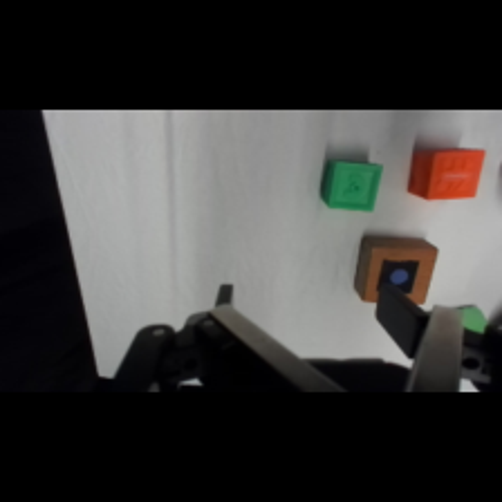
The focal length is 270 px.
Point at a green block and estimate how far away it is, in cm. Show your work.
Position in the image: (352, 184)
Edge pixels: (346, 209), (354, 161)
Apparent span = √((354 − 346)² + (209 − 161)²) = 49 px
Real span ≈ 5.8 cm
Depth = focal length × real span ÷ apparent span = 270 × 5.8 ÷ 49 = 32.0 cm
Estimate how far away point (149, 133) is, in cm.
36.9
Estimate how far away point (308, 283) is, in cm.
42.9
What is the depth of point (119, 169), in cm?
38.8
